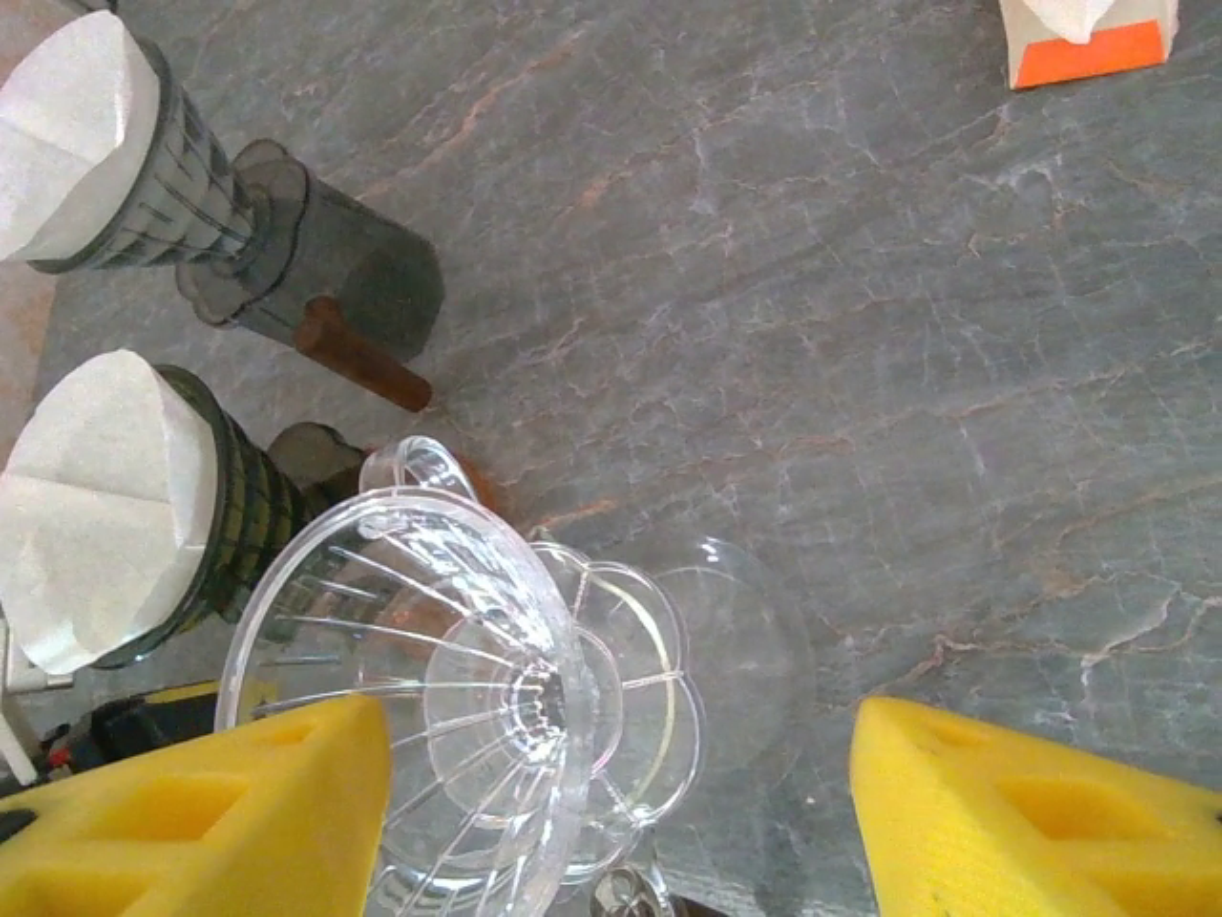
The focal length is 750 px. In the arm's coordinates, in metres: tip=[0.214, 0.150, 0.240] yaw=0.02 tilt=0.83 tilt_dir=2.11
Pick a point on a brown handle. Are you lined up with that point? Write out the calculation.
Brown handle: pixel (325, 339)
Where the gripper would land if lowered straight down: (900, 664)
Gap right in the picture ≈ -0.224 m
Gap up in the picture ≈ 0.144 m
Picture right, in the arm's axes = (cos(yaw), sin(yaw)) = (cos(0.02), sin(0.02)) = (1.000, 0.020)
Picture up, in the arm's axes = (-sin(yaw), cos(yaw)) = (-0.020, 1.000)
Move = gap right * picture right + gap up * picture up = -0.224 * (1.000, 0.020) + 0.144 * (-0.020, 1.000) = (-0.227, 0.140) m
Target = tip + move = (0.214, 0.150) + (-0.227, 0.140) = (-0.013, 0.290) m
Length of the move = sqrt((-0.227)^2 + 0.140^2) = 0.267 m
Lined up (within 0.02 m)? 0.267 >= 0.02, so no
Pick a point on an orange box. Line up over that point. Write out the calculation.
Orange box: pixel (1135, 33)
Where the gripper would land if lowered straight down: (900, 664)
Gap right in the picture ≈ 0.108 m
Gap up in the picture ≈ 0.234 m
Picture right, in the arm's axes = (cos(yaw), sin(yaw)) = (cos(0.02), sin(0.02)) = (1.000, 0.020)
Picture up, in the arm's axes = (-sin(yaw), cos(yaw)) = (-0.020, 1.000)
Move = gap right * picture right + gap up * picture up = 0.108 * (1.000, 0.020) + 0.234 * (-0.020, 1.000) = (0.103, 0.236) m
Target = tip + move = (0.214, 0.150) + (0.103, 0.236) = (0.317, 0.386) m
Length of the move = sqrt(0.103^2 + 0.236^2) = 0.257 m
Lined up already (within 0.02 m)? 0.257 >= 0.02, so no
